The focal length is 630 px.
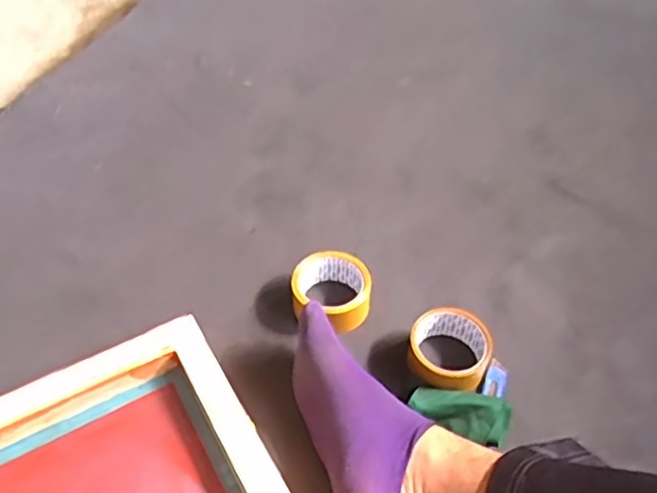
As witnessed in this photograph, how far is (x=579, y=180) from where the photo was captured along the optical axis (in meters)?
0.92

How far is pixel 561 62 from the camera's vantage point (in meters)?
1.22

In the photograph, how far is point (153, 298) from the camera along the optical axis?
0.77 m

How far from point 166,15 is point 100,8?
1.295 feet

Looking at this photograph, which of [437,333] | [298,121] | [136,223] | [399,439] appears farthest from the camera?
[298,121]

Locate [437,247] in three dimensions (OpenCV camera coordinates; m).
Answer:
(0.143, 0.002, 0.823)

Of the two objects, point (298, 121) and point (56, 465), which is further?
point (298, 121)

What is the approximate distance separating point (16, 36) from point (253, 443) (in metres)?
1.16

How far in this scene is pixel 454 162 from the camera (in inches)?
36.37

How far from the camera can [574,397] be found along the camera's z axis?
70.5cm

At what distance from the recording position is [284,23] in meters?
1.22

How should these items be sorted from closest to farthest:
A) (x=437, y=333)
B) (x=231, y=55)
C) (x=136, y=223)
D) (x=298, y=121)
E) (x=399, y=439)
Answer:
(x=399, y=439)
(x=437, y=333)
(x=136, y=223)
(x=298, y=121)
(x=231, y=55)

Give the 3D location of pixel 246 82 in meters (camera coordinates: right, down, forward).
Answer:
(-0.141, -0.282, 1.076)

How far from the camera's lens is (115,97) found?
1.00m

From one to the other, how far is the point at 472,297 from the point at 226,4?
817 mm

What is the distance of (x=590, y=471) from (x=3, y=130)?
3.082 ft

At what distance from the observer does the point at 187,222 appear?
0.85m

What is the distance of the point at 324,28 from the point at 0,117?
1.981 feet

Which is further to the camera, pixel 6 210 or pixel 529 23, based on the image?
pixel 529 23

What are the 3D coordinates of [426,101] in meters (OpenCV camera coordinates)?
(0.164, -0.242, 1.045)

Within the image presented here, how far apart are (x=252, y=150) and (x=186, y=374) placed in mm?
406

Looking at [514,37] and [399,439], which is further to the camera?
[514,37]

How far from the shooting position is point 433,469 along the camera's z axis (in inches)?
22.79
